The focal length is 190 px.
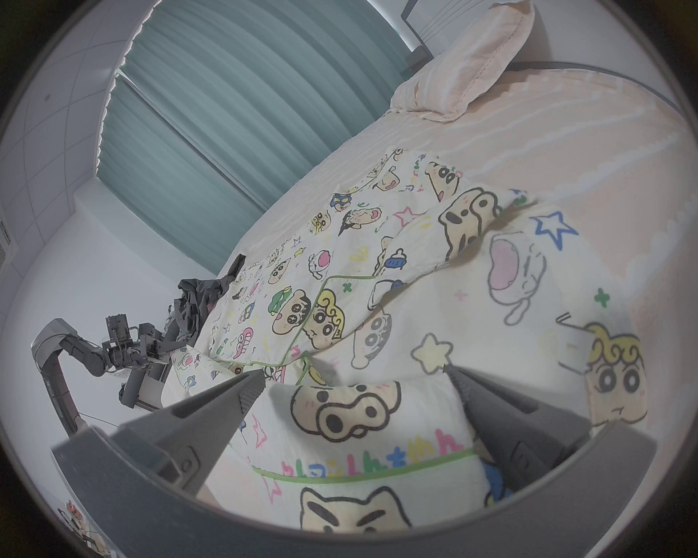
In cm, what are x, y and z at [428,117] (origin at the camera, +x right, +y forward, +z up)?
(18.4, 32.8, 37.3)

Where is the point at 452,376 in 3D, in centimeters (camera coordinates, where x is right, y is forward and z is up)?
(4.8, 7.5, -4.5)

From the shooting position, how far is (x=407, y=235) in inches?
5.48

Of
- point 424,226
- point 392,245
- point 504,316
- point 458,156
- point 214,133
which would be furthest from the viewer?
point 214,133

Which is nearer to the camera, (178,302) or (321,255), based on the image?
(321,255)

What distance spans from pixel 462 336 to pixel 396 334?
0.039 m

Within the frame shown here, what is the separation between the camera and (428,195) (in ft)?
0.546

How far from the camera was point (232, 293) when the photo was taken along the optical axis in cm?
43.8

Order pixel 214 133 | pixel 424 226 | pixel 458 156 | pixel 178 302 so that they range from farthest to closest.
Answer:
pixel 214 133, pixel 178 302, pixel 458 156, pixel 424 226

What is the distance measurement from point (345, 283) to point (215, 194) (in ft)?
6.861

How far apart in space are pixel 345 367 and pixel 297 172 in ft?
5.520

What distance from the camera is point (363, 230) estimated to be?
0.677 ft

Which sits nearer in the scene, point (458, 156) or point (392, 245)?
point (392, 245)

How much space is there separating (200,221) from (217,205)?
1.176 ft

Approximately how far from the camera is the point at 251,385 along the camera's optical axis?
2.96 inches

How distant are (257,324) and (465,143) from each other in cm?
37.8

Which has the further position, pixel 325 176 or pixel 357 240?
pixel 325 176

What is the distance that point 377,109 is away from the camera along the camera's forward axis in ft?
3.548

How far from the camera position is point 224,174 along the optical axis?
4.605 ft

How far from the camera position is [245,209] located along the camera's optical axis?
5.498 ft

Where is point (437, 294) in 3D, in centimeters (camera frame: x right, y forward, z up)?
(5.4, 10.7, -0.9)

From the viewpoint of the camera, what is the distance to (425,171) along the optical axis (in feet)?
0.545

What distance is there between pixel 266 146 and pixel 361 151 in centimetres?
123.7
